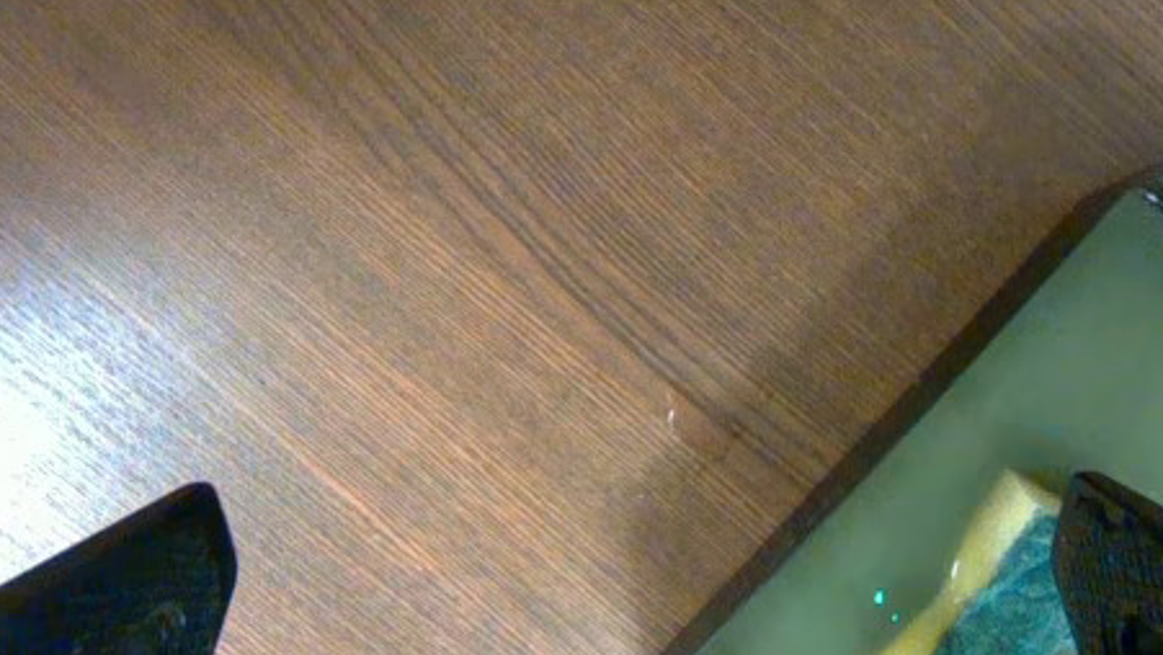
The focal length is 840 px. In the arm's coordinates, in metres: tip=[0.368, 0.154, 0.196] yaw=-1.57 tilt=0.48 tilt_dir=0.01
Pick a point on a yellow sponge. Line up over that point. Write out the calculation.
Yellow sponge: pixel (1017, 498)
Where the gripper would land: (651, 335)
Error right in the picture ≈ 0.129 m
Error up in the picture ≈ -0.056 m
Picture right, in the arm's axes = (cos(yaw), sin(yaw)) = (cos(-1.57), sin(-1.57)) = (0.001, -1.000)
Picture up, in the arm's axes = (-sin(yaw), cos(yaw)) = (1.000, 0.001)
Move = error right × picture right + error up × picture up = 0.129 × (0.001, -1.000) + (-0.056) × (1.000, 0.001) = (-0.056, -0.129) m
Goal = tip + move = (0.368, 0.154) + (-0.056, -0.129) = (0.312, 0.025) m
Distance to move = √((-0.056)² + (-0.129)²) = 0.141 m
Lined up before the move (within 0.02 m)? 0.141 ≥ 0.02, so no
